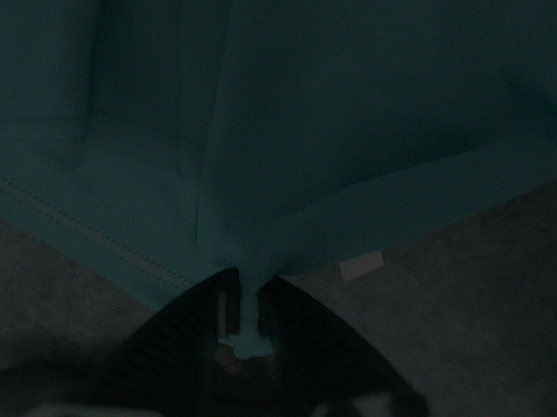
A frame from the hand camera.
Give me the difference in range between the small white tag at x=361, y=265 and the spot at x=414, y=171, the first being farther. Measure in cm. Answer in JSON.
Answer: {"answer_cm": 2.8}
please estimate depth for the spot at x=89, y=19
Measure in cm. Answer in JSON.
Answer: {"answer_cm": 12.9}
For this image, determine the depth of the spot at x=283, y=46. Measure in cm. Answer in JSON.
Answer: {"answer_cm": 13.4}
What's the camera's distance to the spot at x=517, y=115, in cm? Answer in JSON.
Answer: {"answer_cm": 14.3}
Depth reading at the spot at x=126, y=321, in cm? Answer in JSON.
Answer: {"answer_cm": 19.2}
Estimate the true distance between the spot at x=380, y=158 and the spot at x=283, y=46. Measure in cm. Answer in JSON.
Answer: {"answer_cm": 4.9}
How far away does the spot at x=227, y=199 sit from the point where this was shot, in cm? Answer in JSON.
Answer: {"answer_cm": 14.7}
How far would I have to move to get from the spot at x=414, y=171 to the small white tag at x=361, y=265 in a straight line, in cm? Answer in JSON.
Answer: {"answer_cm": 4.8}
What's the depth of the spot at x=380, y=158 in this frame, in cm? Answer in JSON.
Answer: {"answer_cm": 14.7}
